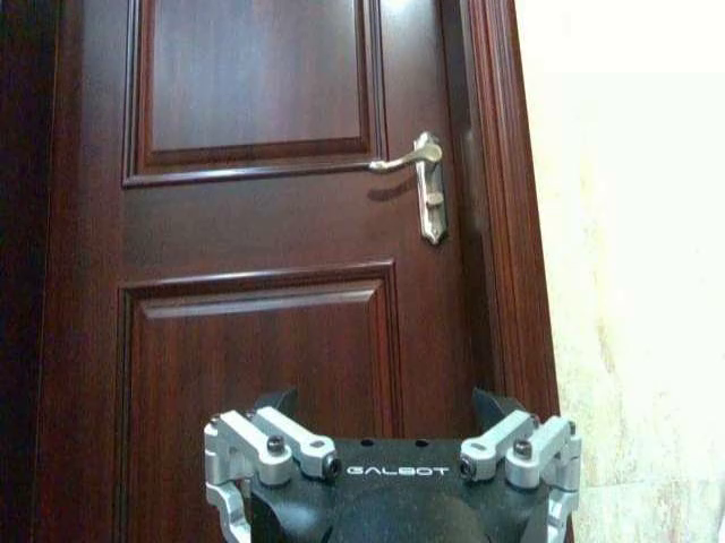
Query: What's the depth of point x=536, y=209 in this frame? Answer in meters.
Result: 0.518 meters
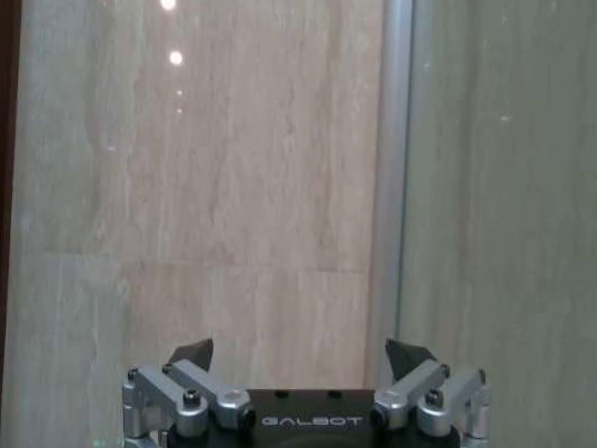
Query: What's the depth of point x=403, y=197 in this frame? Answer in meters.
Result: 0.516 meters
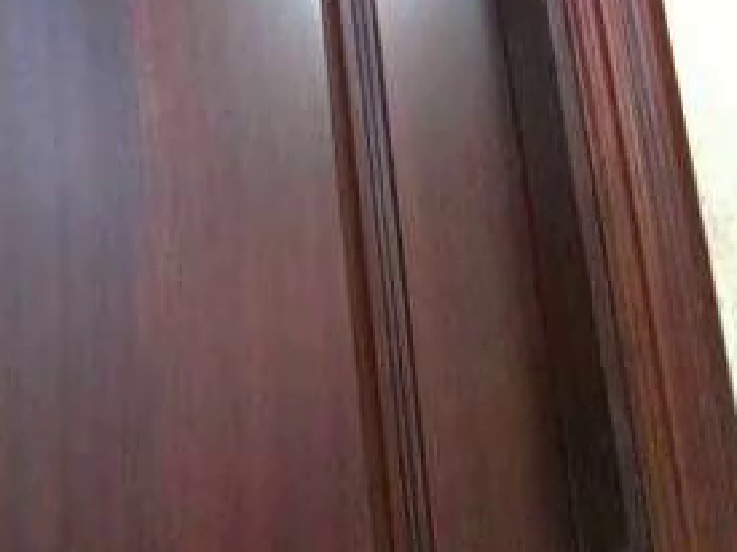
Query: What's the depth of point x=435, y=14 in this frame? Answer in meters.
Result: 0.812 meters
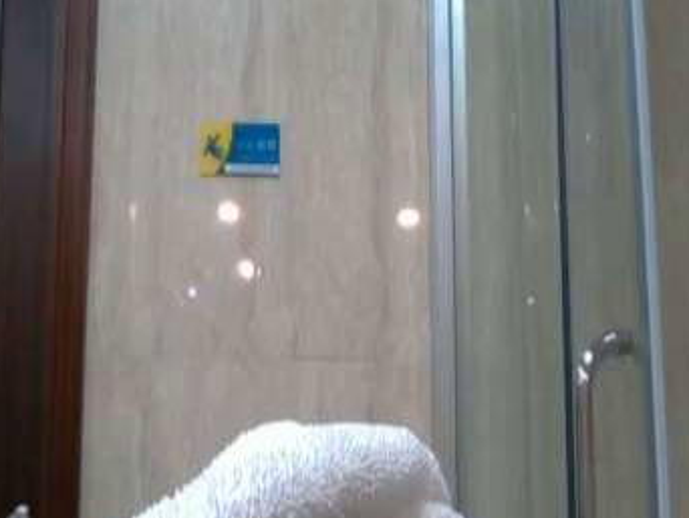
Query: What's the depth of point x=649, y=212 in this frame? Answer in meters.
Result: 0.504 meters
